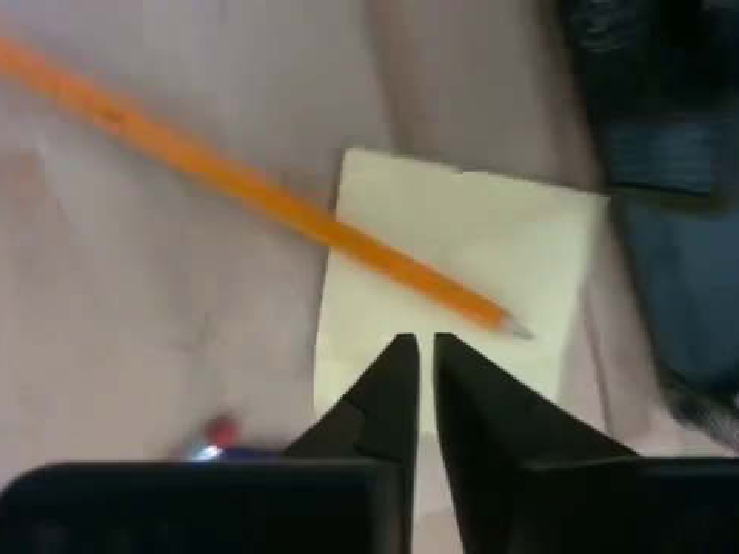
dist the surface at 561,56 to the orange pencil at 205,162, in mm? Roughly is fine. -> 99 mm
Would the orange pencil at 205,162 be more than 70 mm from the camera in this shot? Yes or no? -> yes
Range to the surface at 545,288, in mm? Roughly is fine. -> 148 mm
Could you estimate how far the surface at 113,117 is from the camera, in mm? Roughly is fine. -> 125 mm
Tell me the distance from the viewpoint to the surface at 570,186. Report lengths in mm. Roughly is fine. -> 143 mm
Now find how far the surface at 578,177 is from the surface at 545,288. Report lengths in mm. Roughly is fine. -> 34 mm
